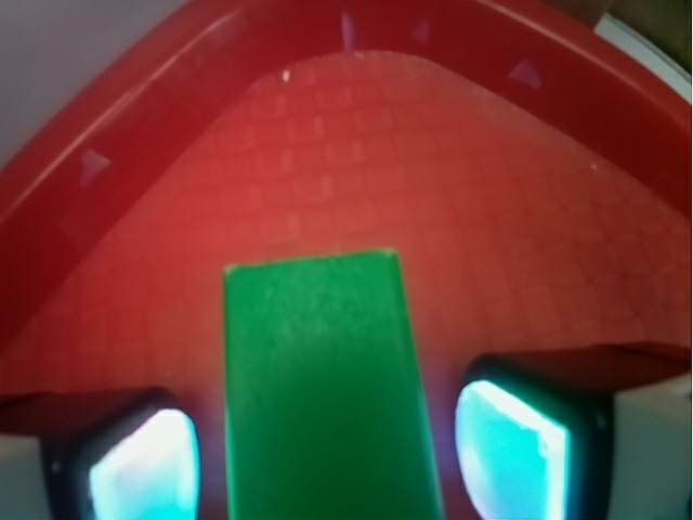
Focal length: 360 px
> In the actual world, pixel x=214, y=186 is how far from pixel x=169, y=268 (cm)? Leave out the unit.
2.2
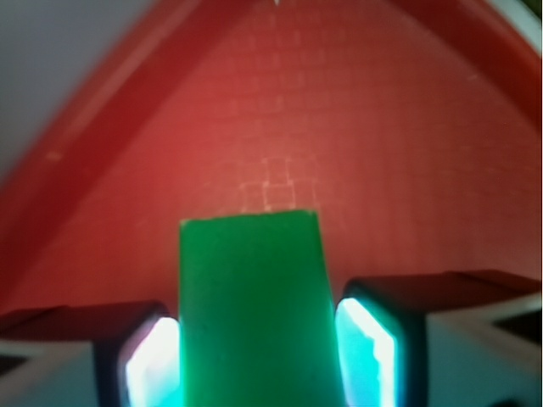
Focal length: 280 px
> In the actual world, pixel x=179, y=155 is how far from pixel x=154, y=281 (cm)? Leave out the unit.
5.1
